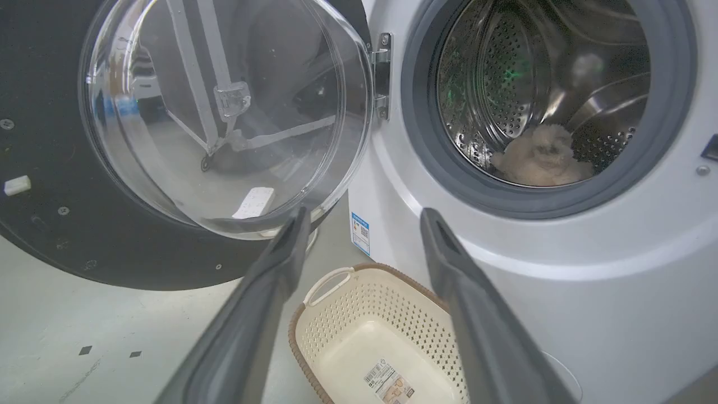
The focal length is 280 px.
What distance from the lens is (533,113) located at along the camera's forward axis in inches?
25.38

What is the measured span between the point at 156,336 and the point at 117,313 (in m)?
0.149

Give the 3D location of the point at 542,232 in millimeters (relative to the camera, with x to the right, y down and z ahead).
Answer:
(245, 42, 361)

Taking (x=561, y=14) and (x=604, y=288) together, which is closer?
(x=604, y=288)

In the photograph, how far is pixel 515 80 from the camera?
25.47 inches

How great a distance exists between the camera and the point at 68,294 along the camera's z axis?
685mm

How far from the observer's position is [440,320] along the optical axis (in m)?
0.478

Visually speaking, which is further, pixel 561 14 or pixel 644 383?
pixel 561 14

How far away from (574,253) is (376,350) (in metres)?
0.395

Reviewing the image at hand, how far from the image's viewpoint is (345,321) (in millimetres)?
572

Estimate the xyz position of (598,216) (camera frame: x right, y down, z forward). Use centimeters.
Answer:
(27.4, 1.7, 30.3)

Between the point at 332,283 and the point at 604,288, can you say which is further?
the point at 332,283

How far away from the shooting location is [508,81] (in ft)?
2.177

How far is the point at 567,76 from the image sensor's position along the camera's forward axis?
0.563 metres

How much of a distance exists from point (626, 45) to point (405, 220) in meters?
0.511

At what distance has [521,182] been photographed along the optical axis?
502 millimetres

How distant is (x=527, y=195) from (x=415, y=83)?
0.784ft

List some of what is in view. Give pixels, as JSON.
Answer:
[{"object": "door", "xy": [56, 196]}]
